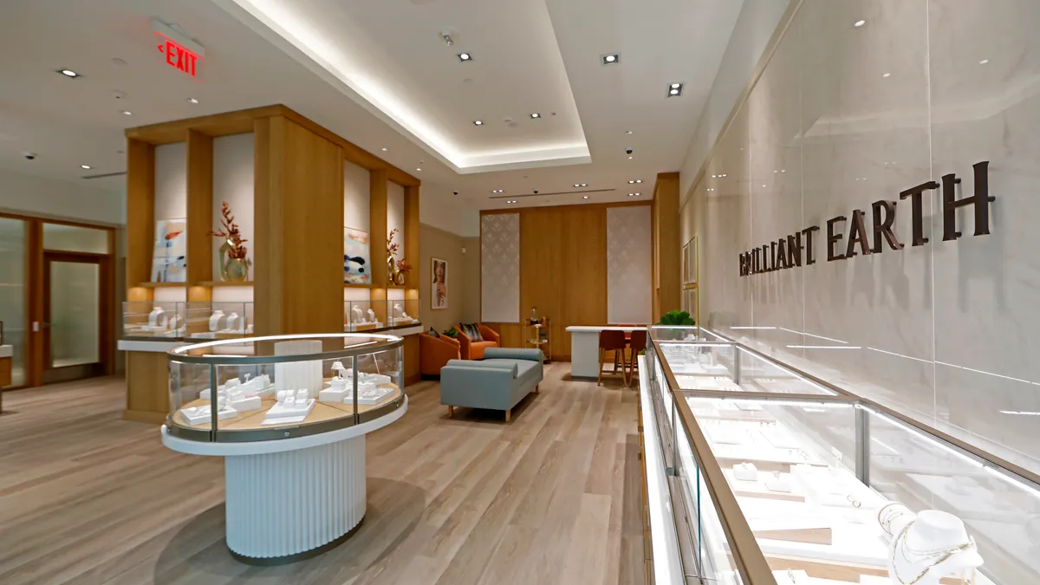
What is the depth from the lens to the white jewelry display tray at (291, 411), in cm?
240.2
